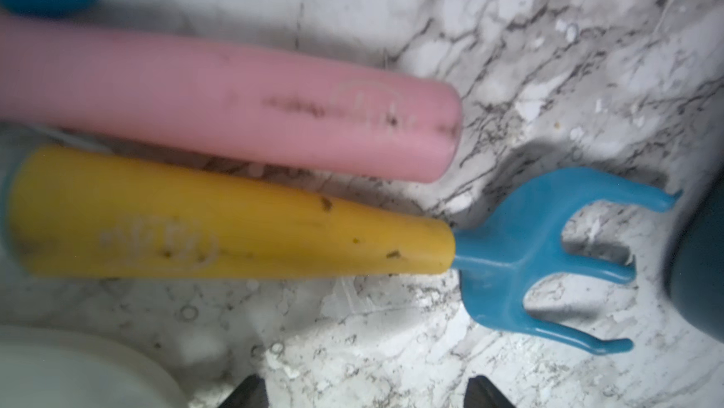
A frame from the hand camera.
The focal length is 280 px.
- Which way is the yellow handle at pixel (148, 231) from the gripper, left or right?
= left
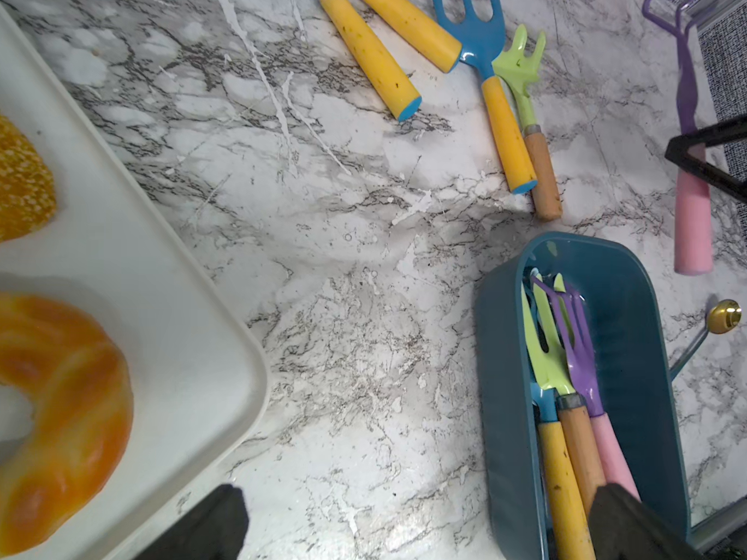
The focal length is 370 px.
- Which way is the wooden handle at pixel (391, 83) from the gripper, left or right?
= left
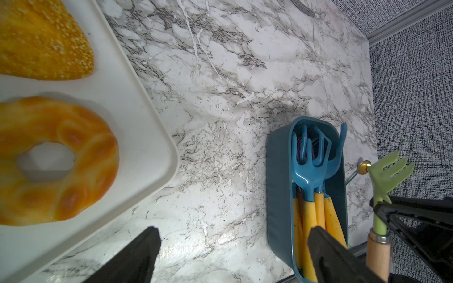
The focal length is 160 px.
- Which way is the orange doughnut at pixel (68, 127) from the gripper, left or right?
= left
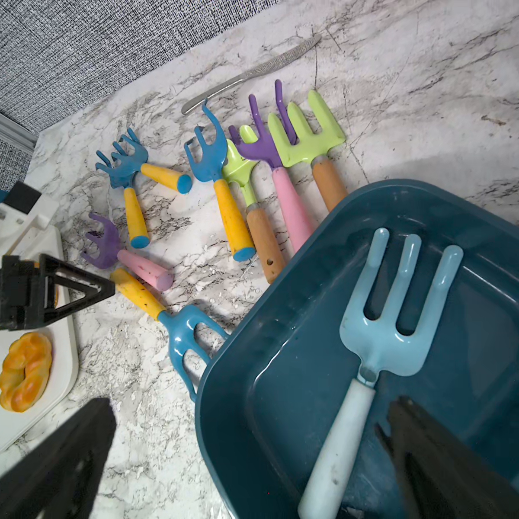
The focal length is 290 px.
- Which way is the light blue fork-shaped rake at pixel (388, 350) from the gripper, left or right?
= right
